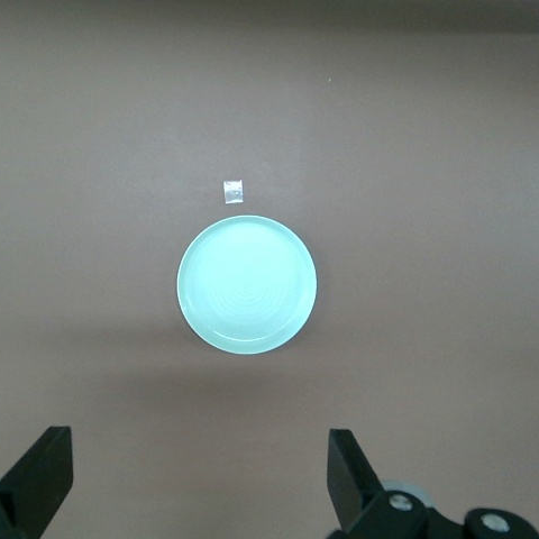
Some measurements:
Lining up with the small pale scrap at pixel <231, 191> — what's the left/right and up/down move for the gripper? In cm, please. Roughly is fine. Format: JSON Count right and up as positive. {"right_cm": 1, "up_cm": 14}
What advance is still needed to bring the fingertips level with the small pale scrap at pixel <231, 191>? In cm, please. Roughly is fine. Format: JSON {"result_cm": 43}
